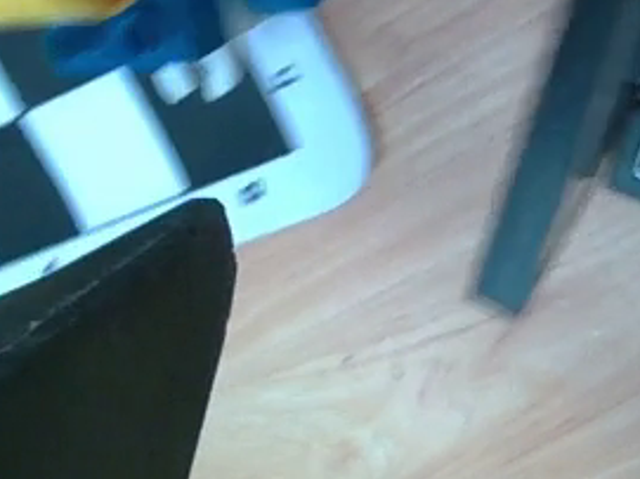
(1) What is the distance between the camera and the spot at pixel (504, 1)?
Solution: 0.224 m
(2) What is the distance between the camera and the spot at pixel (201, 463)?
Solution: 0.330 m
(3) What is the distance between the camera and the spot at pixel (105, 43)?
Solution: 0.214 m
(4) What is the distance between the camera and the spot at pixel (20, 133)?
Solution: 0.299 m
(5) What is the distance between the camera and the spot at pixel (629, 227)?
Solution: 0.236 m
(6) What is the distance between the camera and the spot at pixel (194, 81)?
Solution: 0.248 m
